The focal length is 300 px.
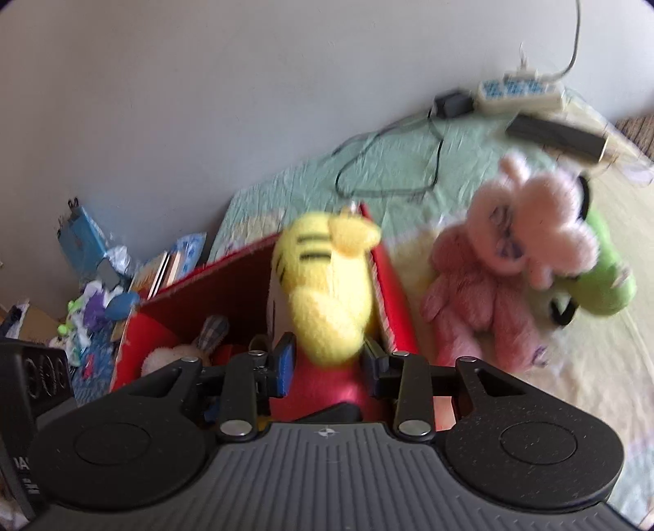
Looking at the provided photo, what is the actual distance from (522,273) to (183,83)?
633 mm

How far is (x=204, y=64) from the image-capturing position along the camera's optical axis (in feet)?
1.473

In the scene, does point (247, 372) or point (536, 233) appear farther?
point (536, 233)

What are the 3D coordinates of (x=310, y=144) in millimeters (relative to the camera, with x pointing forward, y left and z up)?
(591, 39, 249)

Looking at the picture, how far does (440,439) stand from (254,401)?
0.044 metres

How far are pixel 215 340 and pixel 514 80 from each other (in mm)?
634

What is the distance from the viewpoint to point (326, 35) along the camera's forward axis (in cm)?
42.4

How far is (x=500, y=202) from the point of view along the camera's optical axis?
19.3cm

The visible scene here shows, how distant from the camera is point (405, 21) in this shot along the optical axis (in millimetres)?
394

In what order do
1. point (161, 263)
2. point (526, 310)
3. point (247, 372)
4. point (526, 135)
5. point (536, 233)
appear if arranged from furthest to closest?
point (161, 263) → point (526, 135) → point (526, 310) → point (536, 233) → point (247, 372)

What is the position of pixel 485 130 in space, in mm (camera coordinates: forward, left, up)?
(414, -255, 220)

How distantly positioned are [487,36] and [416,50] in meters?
0.150

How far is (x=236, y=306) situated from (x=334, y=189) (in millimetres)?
276

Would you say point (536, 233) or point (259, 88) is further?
point (259, 88)

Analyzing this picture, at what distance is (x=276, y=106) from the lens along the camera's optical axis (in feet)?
1.730

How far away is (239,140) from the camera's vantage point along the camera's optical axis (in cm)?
58.0

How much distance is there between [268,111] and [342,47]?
0.192 m

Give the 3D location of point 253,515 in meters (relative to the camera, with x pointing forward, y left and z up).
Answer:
(0.034, 0.012, -0.038)

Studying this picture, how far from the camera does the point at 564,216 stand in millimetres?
138

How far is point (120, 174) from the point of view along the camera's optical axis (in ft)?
2.011

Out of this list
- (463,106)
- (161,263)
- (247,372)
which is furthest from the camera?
(161,263)

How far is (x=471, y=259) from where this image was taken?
0.804ft

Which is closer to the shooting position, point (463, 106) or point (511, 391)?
point (511, 391)
